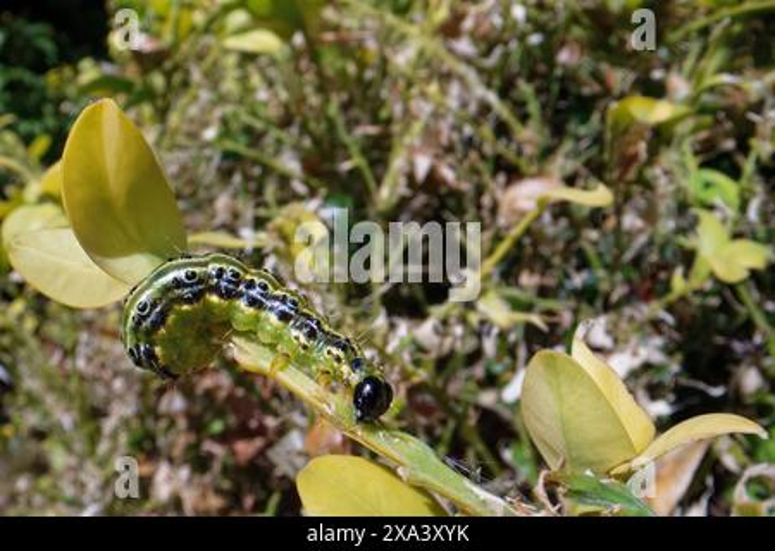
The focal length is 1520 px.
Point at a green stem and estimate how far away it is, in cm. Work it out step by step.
Pixel: (376, 436)
Edge pixels: (231, 340), (510, 515)
Apparent size = sqrt((510 - 231)^2 + (515 - 340)^2) = 329 px
Physical size: about 2.9 cm
Distance = focal length * physical size / apparent size = 1520 * 2.9 / 329 = 13.4 cm
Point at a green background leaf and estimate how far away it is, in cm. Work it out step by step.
Pixel: (359, 489)
Edge pixels: (297, 479), (441, 508)
Apparent size = sqrt((441 - 297)^2 + (508 - 479)^2) = 147 px
Physical size: about 1.3 cm
Distance = focal length * physical size / apparent size = 1520 * 1.3 / 147 = 13.4 cm
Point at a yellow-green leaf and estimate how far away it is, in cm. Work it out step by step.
Pixel: (117, 195)
Edge pixels: (88, 107), (147, 274)
Apparent size = sqrt((147 - 88)^2 + (274 - 107)^2) = 177 px
Physical size: about 1.6 cm
Distance = focal length * physical size / apparent size = 1520 * 1.6 / 177 = 13.7 cm
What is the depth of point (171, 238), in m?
0.144
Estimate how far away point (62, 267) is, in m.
0.145
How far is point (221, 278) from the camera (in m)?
0.149
